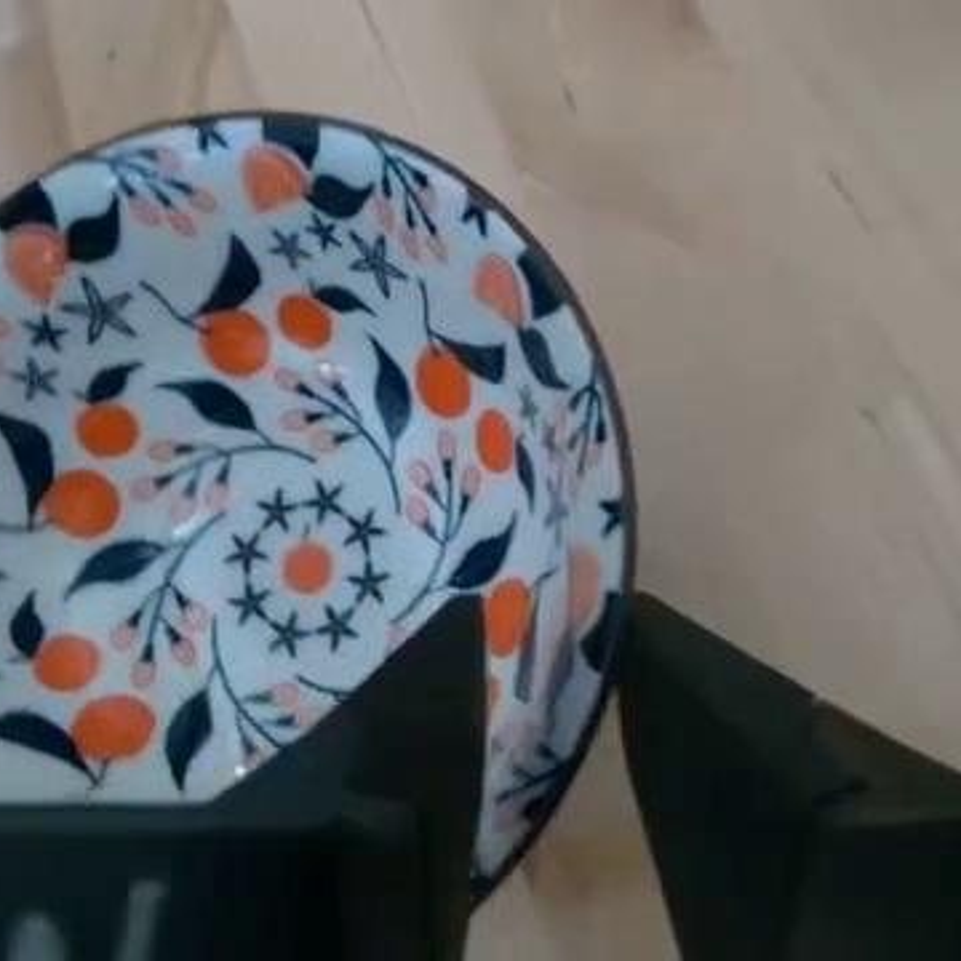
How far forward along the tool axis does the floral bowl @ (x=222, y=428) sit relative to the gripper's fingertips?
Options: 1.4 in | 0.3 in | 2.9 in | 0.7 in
1.4 in
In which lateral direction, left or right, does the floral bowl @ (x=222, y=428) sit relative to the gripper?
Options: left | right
left
